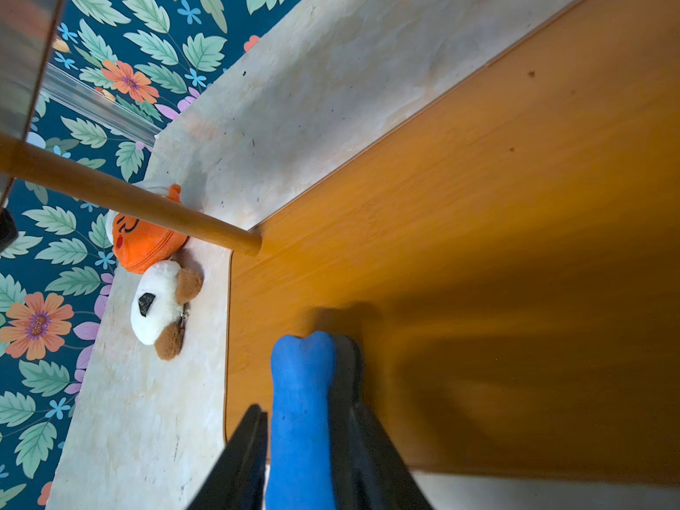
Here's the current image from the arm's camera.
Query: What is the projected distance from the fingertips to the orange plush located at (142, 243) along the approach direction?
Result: 19.6 cm
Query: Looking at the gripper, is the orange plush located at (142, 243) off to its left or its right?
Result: Left
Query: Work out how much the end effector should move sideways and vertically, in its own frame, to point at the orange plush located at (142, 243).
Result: 15.6 cm to the left, 3.2 cm down
